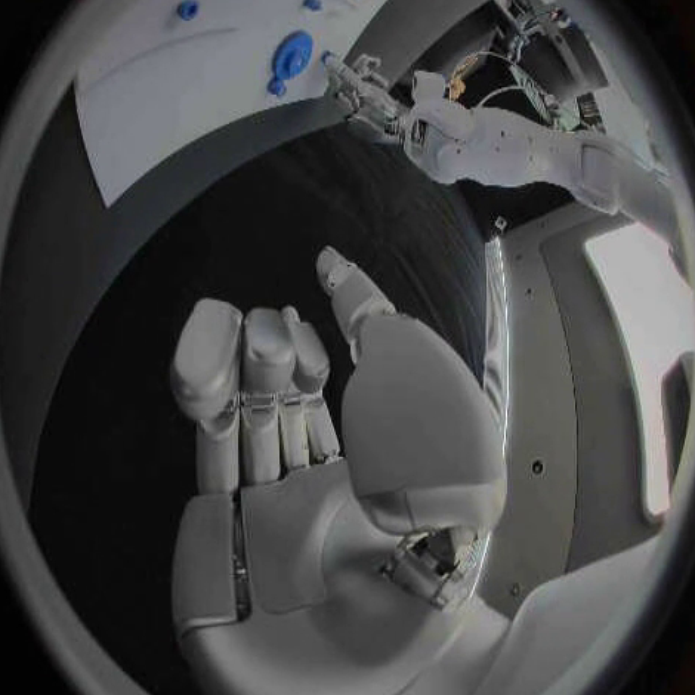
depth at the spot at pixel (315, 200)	733 millimeters
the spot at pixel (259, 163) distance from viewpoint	585 millimeters
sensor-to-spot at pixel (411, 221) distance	1189 millimeters
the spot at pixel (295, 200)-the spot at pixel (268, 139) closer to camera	the spot at pixel (268, 139)
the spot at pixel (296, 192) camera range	679 millimeters
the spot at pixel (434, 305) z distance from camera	1210 millimeters
